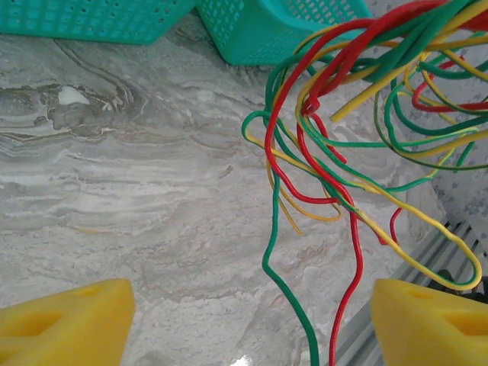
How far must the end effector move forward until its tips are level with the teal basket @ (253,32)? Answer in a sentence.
Along where the gripper points, the separation between its tips and the teal basket @ (253,32) is 27.8 cm.
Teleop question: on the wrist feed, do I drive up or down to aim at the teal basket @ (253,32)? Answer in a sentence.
As shown by the wrist cam, the gripper reaches the teal basket @ (253,32) in aim by moving up.
